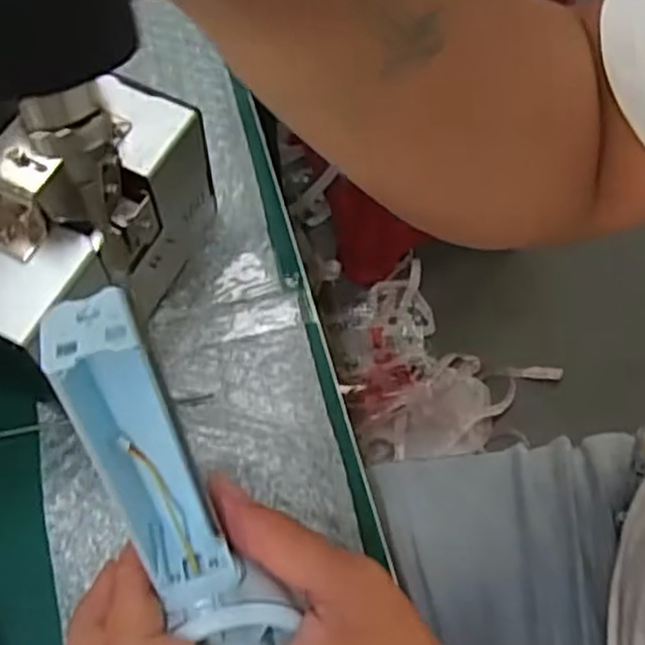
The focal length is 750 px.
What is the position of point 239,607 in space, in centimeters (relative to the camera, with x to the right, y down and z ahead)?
(-2.6, 8.8, 23.1)

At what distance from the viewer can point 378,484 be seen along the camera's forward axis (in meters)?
0.515

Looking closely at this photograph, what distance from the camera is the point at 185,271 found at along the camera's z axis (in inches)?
14.49

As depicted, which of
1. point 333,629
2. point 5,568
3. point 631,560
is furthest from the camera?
point 631,560

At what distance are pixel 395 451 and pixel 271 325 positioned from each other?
739 mm

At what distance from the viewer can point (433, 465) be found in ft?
1.724

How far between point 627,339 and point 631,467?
2.317 ft

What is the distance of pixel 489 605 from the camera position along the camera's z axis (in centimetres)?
43.7

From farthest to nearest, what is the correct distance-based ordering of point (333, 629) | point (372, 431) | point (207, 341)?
point (372, 431), point (207, 341), point (333, 629)

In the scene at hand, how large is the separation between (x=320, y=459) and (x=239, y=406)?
1.75 inches

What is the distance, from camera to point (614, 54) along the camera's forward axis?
0.259 meters

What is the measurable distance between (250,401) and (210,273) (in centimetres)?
7.2

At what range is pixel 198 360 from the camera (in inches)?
13.57

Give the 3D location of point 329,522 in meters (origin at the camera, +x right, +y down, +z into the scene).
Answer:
(0.003, 0.082, 0.308)

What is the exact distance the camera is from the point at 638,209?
11.87 inches

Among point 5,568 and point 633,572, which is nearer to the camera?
point 5,568

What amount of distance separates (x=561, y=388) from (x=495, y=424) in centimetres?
12.3

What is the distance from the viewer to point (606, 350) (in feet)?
3.675

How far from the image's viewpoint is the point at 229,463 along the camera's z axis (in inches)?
12.42

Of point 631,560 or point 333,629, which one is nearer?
point 333,629

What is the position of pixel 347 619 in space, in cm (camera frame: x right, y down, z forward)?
(0.8, 9.2, 23.2)

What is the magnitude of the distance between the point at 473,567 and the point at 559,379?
0.717 metres

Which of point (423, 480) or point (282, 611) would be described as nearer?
point (282, 611)
